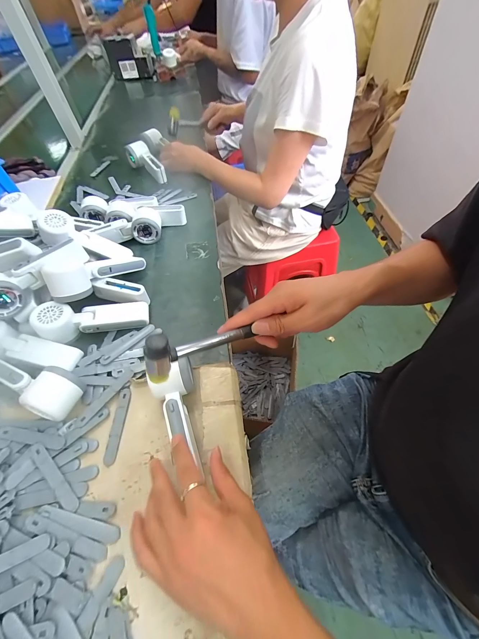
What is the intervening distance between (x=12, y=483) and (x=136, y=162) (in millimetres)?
763

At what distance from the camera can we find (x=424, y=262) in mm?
354

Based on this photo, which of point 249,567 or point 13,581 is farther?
point 13,581

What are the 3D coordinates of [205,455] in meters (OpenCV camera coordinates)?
(-0.043, 0.169, 0.335)

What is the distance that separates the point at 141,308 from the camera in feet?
1.487

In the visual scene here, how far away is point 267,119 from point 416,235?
3.745ft

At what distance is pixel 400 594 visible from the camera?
1.082ft

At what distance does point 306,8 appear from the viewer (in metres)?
0.481

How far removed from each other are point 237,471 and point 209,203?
576 mm

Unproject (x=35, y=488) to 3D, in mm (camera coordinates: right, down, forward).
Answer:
(-240, 198, 316)

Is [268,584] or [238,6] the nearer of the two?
[268,584]

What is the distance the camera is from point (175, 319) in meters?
0.458

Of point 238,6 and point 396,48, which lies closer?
point 238,6

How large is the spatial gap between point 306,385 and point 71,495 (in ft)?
3.051

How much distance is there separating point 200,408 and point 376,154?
1737mm

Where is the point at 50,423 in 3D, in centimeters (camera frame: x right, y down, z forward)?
(-25.1, 13.8, 35.6)

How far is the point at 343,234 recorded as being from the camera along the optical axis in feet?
5.284

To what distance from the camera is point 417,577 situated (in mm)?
330

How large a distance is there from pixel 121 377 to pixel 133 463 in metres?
0.116

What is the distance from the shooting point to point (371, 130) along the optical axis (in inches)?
57.54

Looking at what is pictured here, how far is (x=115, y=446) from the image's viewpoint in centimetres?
34.5

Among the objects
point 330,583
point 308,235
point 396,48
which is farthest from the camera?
point 396,48

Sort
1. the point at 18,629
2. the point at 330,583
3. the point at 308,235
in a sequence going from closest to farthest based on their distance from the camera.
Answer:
the point at 18,629, the point at 330,583, the point at 308,235
